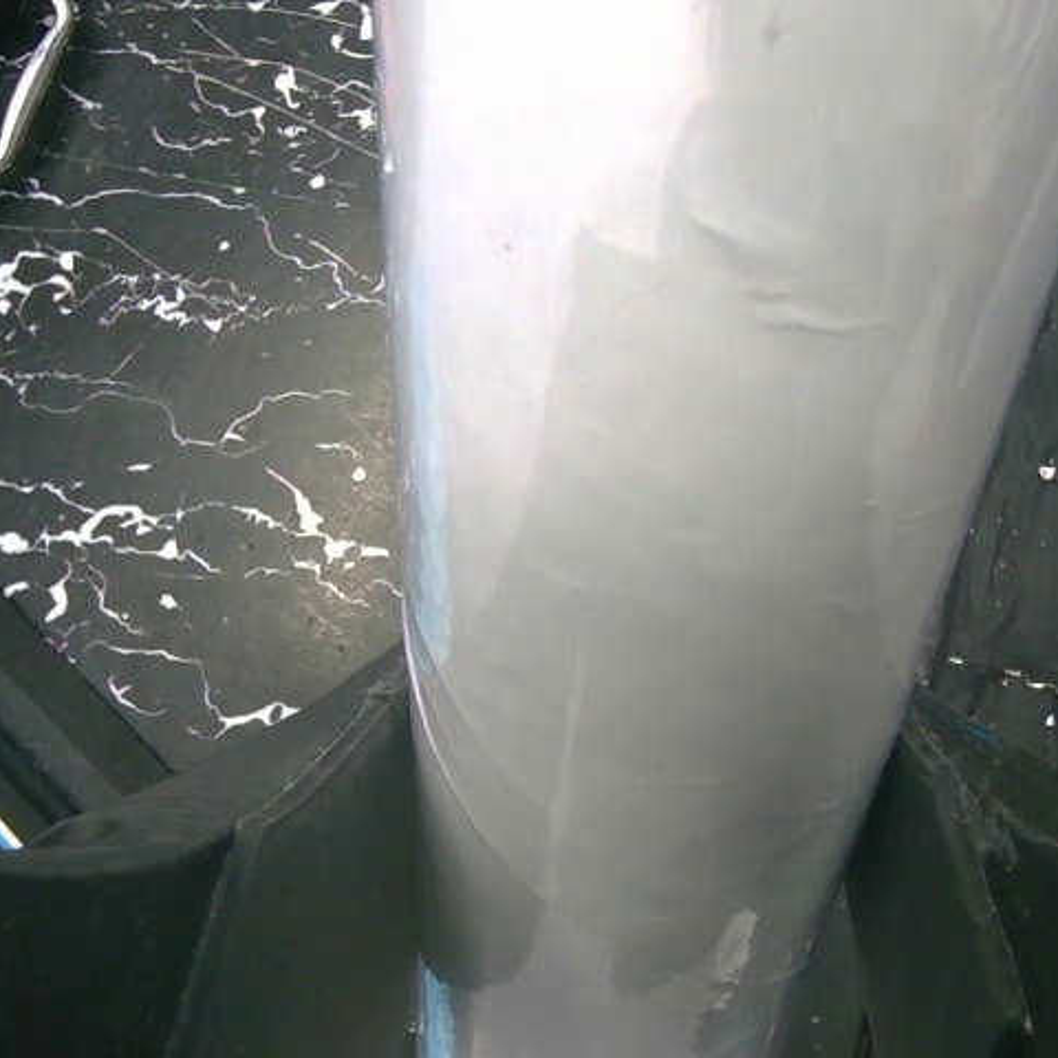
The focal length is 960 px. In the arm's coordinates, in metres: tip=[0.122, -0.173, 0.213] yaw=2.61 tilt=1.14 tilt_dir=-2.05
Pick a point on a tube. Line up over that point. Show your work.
Tube: pixel (728, 199)
Going straight down, the gripper lands at: (636, 651)
Error right in the picture ~ 0.018 m
Error up in the picture ~ 0.017 m
Picture right, in the arm's axes = (cos(yaw), sin(yaw)) = (cos(2.61), sin(2.61)) = (-0.862, 0.507)
Picture up, in the arm's axes = (-sin(yaw), cos(yaw)) = (-0.507, -0.862)
Move = error right * picture right + error up * picture up = 0.018 * (-0.862, 0.507) + 0.017 * (-0.507, -0.862) = (-0.024, -0.006) m
New position = tip + move = (0.122, -0.173) + (-0.024, -0.006) = (0.098, -0.179) m
Length of the move = sqrt((-0.024)**2 + (-0.006)**2) = 0.025 m
Lined up already (within 0.02 m)? 0.025 >= 0.02, so no
